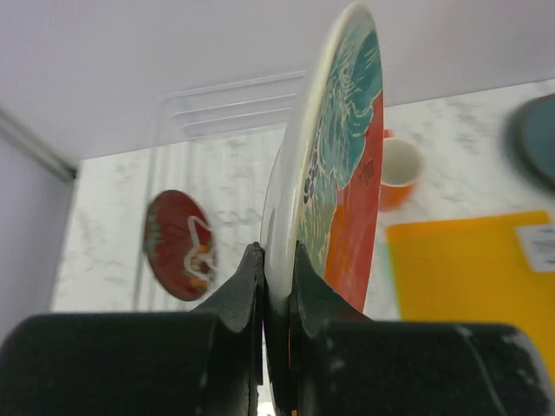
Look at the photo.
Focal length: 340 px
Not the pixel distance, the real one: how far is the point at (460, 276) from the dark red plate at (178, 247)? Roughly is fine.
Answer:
402mm.
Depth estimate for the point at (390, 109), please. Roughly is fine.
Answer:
642mm.
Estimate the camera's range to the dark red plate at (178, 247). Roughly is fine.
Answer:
475mm.
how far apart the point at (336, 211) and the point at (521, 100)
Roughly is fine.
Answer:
596mm.
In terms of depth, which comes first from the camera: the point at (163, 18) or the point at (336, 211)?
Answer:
The point at (336, 211).
